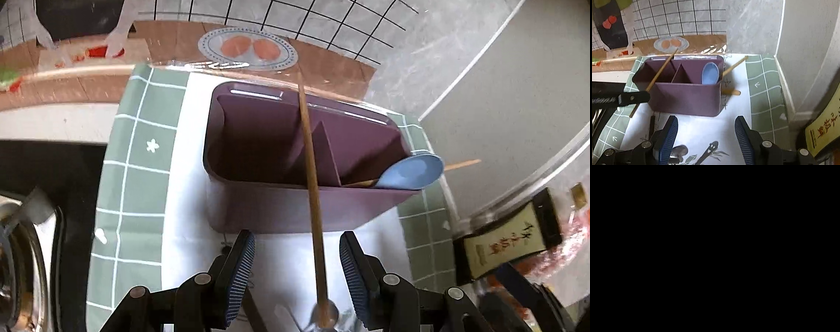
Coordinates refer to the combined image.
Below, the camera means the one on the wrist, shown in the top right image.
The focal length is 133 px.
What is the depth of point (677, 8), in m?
0.299
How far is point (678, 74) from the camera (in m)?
0.288
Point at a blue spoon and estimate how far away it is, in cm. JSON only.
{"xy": [710, 73], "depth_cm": 23.8}
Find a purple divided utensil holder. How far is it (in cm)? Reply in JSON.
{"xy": [685, 97], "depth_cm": 26.7}
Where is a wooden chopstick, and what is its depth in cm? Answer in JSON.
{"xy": [658, 73], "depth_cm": 26.1}
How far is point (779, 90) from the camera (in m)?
0.272
